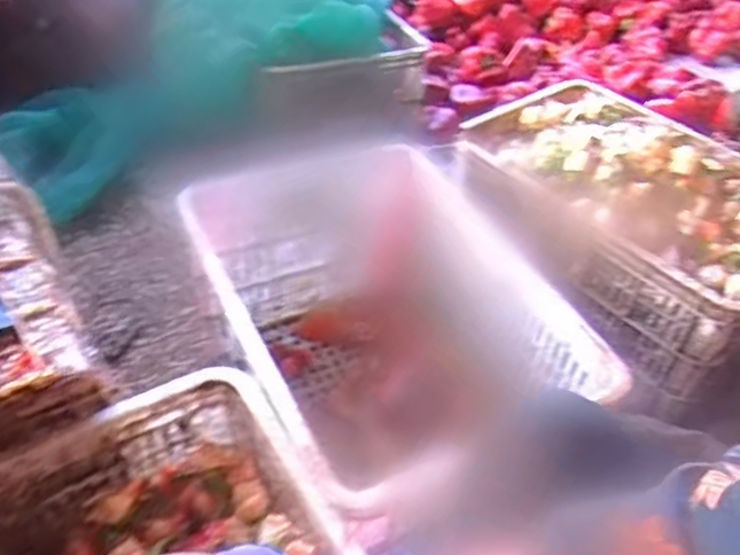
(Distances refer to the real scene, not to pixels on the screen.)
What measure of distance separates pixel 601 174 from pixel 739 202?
0.696ft

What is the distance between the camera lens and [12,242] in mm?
756

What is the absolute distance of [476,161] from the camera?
104.7 cm

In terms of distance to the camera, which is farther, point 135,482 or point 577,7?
point 577,7

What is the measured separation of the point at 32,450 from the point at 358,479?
48.2cm

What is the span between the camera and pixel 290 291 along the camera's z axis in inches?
43.84

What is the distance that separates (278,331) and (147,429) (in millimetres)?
432

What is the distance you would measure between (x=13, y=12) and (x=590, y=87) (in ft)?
3.882

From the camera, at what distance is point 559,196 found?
0.991 metres

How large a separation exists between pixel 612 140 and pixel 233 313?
656 millimetres

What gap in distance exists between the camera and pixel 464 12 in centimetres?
192.2

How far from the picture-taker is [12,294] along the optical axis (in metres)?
0.690

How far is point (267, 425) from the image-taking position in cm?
65.7

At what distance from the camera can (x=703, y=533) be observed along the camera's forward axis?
13.16 inches

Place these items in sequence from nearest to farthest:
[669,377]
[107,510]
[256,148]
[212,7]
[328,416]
1. [107,510]
2. [669,377]
3. [328,416]
4. [212,7]
5. [256,148]

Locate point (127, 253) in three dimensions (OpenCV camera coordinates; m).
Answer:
(-0.428, -0.042, 1.244)

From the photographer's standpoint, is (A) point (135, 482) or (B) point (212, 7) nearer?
(A) point (135, 482)

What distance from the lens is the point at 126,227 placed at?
1.281m

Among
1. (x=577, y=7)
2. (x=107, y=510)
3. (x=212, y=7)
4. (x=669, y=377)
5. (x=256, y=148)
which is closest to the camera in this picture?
(x=107, y=510)

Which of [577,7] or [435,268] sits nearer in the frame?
[435,268]

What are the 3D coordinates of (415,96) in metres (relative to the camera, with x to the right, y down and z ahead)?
(0.090, -0.353, 1.339)

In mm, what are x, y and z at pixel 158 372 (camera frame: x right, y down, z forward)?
(-321, 144, 1069)

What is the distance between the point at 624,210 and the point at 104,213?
938mm
